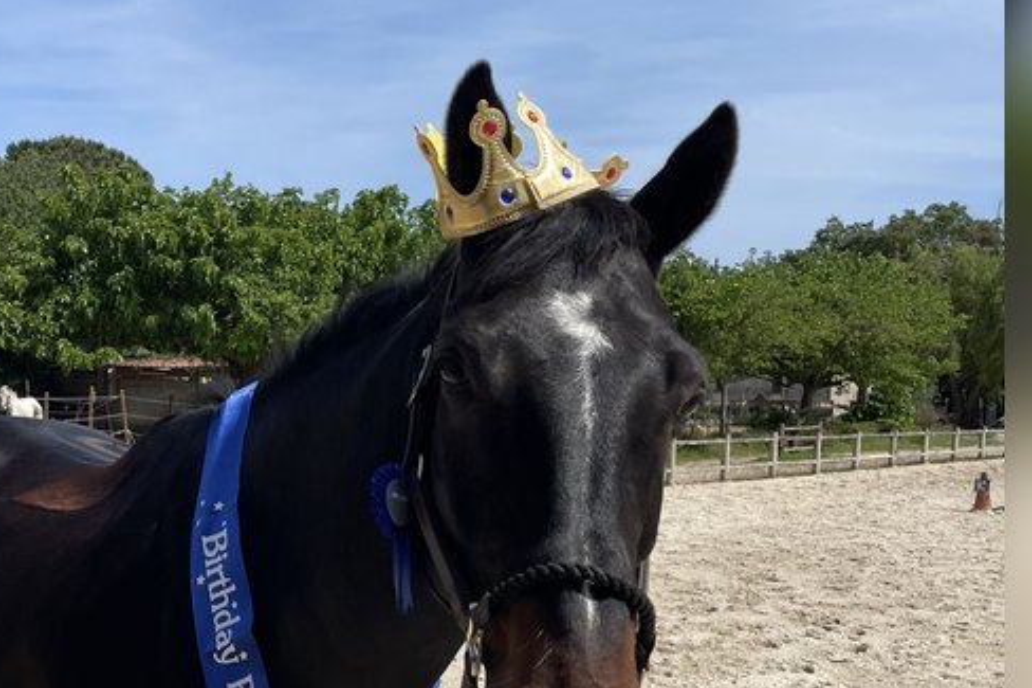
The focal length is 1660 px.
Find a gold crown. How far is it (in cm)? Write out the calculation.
Pixel: (506, 172)
Edges: (432, 176), (622, 164)
Span in pixels = sqrt((622 - 432)^2 + (176 - 164)^2) = 190 px
True span: about 17.1 cm
Distance from the camera = focal length * true span / span in pixels = 1660 * 17.1 / 190 = 149.4 cm
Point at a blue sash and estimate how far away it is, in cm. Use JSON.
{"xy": [254, 686], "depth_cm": 166.4}
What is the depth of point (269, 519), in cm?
173.1
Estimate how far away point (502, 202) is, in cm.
147.9
